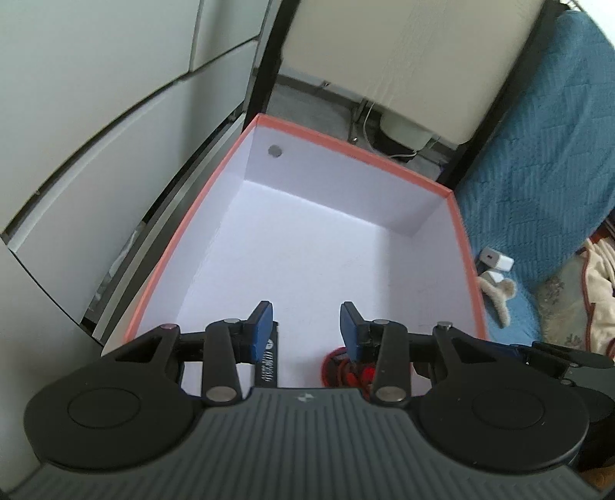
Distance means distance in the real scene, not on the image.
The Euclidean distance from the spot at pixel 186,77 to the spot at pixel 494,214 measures 0.565 metres.
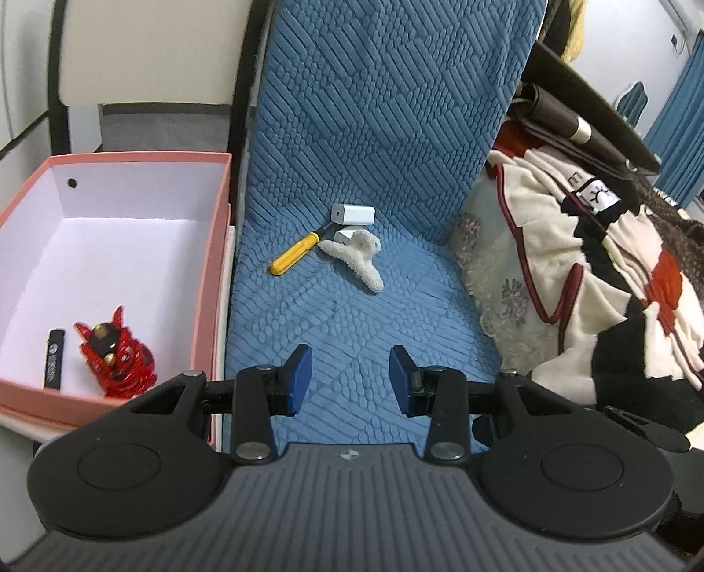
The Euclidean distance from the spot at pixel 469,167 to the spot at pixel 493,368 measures 0.308 metres.
